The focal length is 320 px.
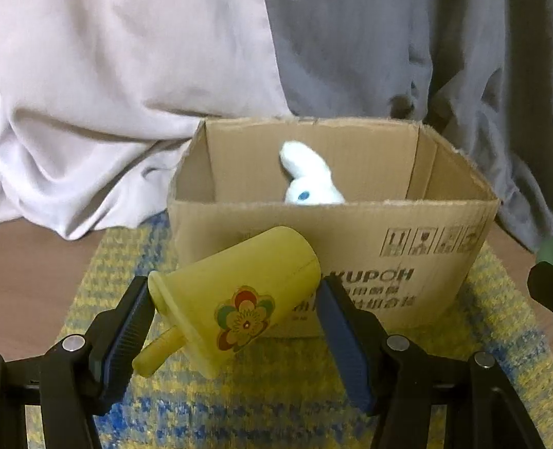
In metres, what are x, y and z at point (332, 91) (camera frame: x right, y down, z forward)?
(0.084, -0.186, 0.421)

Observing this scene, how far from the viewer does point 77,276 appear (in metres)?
0.323

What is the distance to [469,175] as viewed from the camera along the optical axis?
22.5 centimetres

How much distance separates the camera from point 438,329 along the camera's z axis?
0.905ft

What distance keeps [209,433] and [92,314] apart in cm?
17.4

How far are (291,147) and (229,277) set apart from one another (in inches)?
8.33

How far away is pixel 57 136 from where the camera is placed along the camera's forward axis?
316 millimetres

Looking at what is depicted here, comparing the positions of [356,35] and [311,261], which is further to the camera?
[356,35]

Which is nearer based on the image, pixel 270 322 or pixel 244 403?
pixel 270 322

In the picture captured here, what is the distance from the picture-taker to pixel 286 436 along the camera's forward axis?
0.664ft

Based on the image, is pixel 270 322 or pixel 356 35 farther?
pixel 356 35

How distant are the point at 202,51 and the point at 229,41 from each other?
3.7 cm

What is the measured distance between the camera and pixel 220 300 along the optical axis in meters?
0.093

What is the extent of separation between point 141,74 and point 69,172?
0.161 m

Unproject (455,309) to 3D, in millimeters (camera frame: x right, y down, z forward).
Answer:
(192, 93, 292)

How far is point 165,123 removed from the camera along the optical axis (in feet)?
1.324

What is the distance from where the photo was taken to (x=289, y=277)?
0.353 ft

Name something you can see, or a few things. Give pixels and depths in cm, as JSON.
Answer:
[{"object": "open box", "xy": [334, 222], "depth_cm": 18.6}, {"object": "yellow cup", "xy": [239, 304], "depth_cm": 9.5}]
